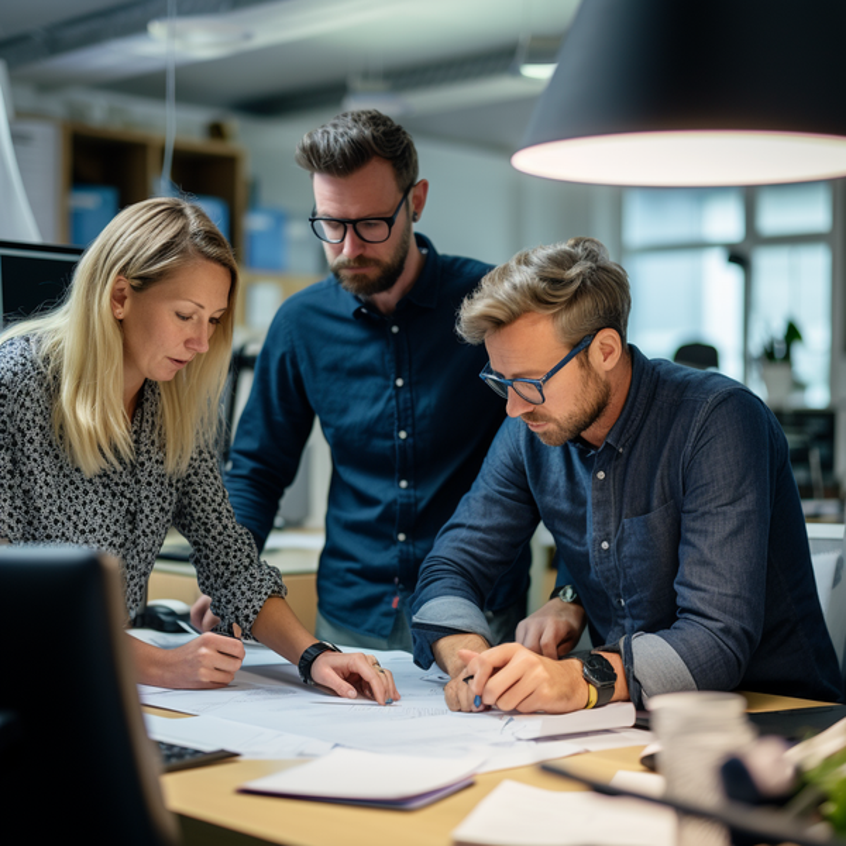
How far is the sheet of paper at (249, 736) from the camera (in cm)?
130.7
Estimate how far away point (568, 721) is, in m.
1.405
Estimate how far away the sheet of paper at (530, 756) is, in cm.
126.6
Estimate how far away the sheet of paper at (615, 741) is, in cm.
134.1
